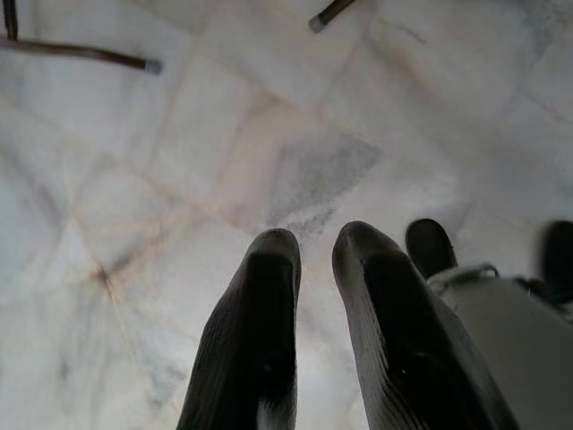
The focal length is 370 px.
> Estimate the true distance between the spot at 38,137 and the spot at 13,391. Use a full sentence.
The real-world distance between the spot at 38,137 and the spot at 13,391 is approximately 561 millimeters.
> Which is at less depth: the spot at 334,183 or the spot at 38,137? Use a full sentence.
Comparing the spot at 334,183 and the spot at 38,137, the smaller distance from the camera belongs to the spot at 334,183.
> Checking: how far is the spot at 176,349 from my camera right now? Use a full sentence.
Relative to the camera, the spot at 176,349 sits at a depth of 710 millimeters.
